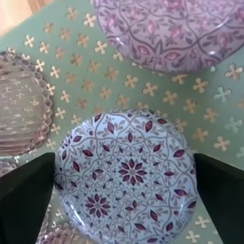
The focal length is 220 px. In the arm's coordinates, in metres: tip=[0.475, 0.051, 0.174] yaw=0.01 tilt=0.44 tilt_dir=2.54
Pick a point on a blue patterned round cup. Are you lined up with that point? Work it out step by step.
Blue patterned round cup: pixel (127, 172)
Spot straight below the gripper: (125, 162)
Error right in the picture ~ 0.008 m
Error up in the picture ~ 0.003 m
Picture right, in the arm's axes = (cos(yaw), sin(yaw)) = (cos(0.01), sin(0.01)) = (1.000, 0.010)
Picture up, in the arm's axes = (-sin(yaw), cos(yaw)) = (-0.010, 1.000)
Move = error right * picture right + error up * picture up = 0.008 * (1.000, 0.010) + 0.003 * (-0.010, 1.000) = (0.008, 0.003) m
Target = tip + move = (0.475, 0.051) + (0.008, 0.003) = (0.483, 0.054) m
Distance to move = sqrt(0.008**2 + 0.003**2) = 0.009 m
Lined up (within 0.02 m)? 0.009 < 0.02, so yes
